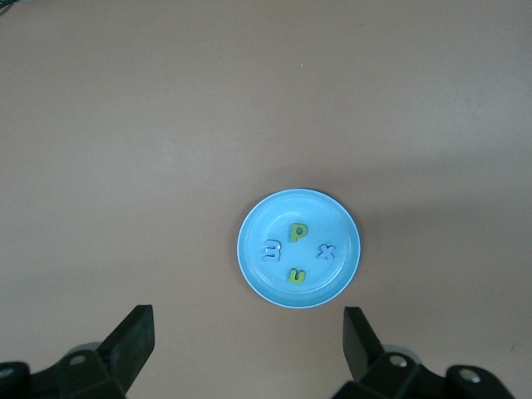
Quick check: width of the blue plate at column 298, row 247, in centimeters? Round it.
20 centimeters
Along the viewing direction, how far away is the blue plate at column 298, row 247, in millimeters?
546 millimeters
